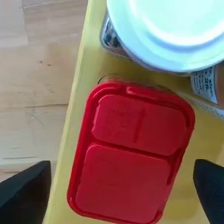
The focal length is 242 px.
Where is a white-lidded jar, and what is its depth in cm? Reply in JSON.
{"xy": [185, 29], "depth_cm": 6.8}
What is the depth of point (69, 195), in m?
0.115
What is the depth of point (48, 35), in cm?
17.1
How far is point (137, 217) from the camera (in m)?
0.115
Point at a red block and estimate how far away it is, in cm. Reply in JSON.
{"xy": [131, 164], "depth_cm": 10.8}
